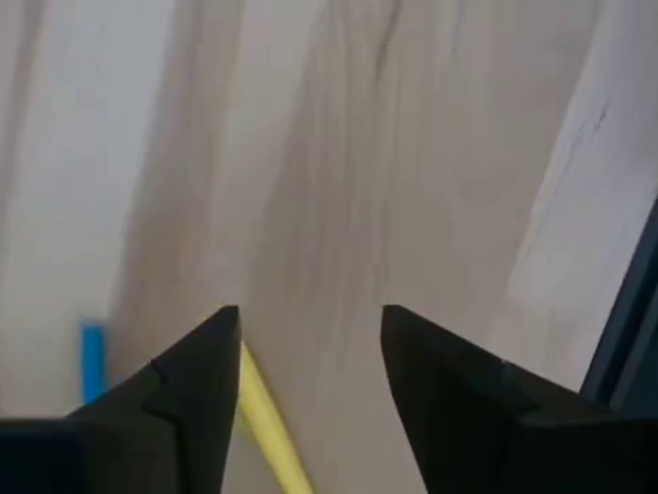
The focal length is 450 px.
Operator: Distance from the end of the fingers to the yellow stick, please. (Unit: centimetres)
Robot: 6.9 cm.
